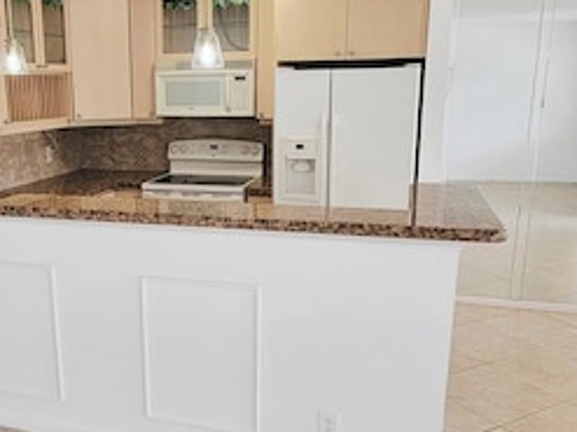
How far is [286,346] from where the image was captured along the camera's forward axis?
220 centimetres

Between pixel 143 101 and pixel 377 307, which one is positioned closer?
pixel 377 307

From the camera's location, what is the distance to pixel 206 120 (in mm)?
4584

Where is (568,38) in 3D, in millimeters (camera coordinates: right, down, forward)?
(2173, -1415, 5195)

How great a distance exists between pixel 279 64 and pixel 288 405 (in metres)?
2.14

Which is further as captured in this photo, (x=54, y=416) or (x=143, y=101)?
(x=143, y=101)

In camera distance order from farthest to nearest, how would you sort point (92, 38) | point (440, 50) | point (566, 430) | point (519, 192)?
point (519, 192) > point (92, 38) > point (440, 50) > point (566, 430)

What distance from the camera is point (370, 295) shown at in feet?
6.86

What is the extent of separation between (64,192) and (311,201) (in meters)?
1.69

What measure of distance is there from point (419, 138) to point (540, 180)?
2.74 metres

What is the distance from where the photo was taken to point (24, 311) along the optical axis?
7.76 feet

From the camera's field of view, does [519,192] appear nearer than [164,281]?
No

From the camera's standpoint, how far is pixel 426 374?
7.02ft

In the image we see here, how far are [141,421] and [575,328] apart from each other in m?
2.99

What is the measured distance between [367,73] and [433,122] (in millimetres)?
476

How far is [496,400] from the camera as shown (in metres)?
3.12

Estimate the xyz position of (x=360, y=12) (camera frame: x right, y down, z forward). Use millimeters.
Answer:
(386, -1168, 3549)

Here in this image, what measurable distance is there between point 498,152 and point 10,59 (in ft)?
13.8

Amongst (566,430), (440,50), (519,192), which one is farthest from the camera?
(519,192)

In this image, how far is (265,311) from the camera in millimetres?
2165

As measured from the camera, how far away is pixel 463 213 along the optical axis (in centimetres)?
213

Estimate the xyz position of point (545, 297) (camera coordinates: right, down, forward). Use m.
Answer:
(1.79, 0.59, 4.65)

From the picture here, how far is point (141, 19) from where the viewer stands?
417 cm
